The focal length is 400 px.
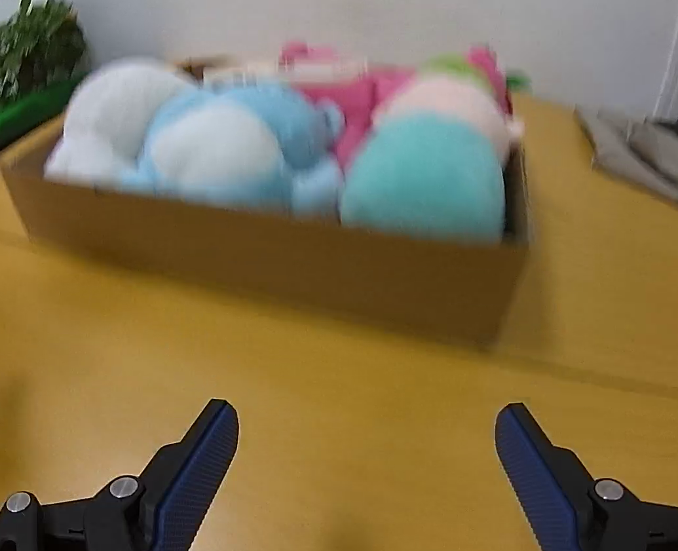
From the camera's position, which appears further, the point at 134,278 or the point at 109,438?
the point at 134,278

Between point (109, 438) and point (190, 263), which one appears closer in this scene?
point (109, 438)

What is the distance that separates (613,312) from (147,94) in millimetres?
419

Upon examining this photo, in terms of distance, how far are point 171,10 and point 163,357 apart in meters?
1.071

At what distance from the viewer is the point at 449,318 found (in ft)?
0.740

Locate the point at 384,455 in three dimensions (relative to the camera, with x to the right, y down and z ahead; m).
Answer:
(0.022, 0.089, 0.185)

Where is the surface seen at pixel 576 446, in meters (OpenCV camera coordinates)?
(0.131, 0.094, 0.181)

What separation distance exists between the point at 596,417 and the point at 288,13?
999 mm

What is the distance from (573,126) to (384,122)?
2.020ft

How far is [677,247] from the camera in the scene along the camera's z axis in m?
0.341

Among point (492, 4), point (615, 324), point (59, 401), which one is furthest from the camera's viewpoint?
point (492, 4)

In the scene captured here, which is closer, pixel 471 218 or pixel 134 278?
pixel 471 218

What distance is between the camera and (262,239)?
223mm

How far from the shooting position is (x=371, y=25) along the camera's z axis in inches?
31.66

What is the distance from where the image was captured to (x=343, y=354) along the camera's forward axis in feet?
0.765

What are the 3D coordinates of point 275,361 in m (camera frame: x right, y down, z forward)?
(-0.037, 0.049, 0.227)

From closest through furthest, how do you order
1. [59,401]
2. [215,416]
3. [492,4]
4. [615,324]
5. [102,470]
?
[215,416], [102,470], [59,401], [615,324], [492,4]

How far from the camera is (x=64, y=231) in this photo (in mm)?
287

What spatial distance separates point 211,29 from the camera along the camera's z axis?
34.97 inches

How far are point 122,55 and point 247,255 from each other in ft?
3.854

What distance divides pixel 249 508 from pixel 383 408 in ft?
0.287

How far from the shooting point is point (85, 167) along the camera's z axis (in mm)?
273

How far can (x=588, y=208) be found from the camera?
38.5 centimetres
